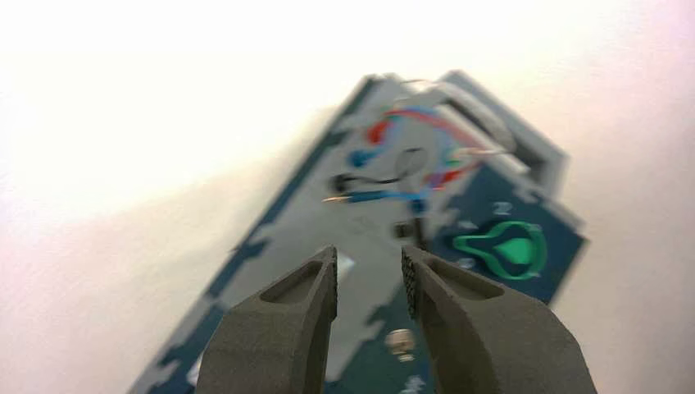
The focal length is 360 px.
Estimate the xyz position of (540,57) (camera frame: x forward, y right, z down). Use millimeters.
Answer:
(396, 218, -159)

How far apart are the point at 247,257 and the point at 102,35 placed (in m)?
0.265

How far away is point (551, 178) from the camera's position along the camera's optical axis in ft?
0.961

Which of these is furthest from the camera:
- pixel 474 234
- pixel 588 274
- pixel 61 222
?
pixel 588 274

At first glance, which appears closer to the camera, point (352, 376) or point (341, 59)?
point (352, 376)

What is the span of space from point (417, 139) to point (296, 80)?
147mm

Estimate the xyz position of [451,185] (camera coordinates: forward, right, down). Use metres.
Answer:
(0.281, 0.083, -0.010)

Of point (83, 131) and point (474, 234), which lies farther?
point (83, 131)

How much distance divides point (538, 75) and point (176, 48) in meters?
0.383

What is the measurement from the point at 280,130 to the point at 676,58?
1.559 feet

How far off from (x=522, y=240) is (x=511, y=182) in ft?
0.169

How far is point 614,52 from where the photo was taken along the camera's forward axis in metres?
0.410

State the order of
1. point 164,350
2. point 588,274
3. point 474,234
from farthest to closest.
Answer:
point 588,274 → point 474,234 → point 164,350

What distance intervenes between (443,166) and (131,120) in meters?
0.287

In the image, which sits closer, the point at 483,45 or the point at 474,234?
the point at 474,234

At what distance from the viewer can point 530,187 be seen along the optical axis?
28.9 centimetres

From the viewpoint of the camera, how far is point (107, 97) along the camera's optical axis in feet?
1.080

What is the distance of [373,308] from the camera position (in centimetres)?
26.4

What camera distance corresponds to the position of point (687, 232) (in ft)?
1.313

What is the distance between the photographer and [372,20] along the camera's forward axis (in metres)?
0.372

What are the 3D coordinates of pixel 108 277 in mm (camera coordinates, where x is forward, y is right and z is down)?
(315, -213, 71)

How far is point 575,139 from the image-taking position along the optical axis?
0.392 metres

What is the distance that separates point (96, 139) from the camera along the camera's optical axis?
0.324m
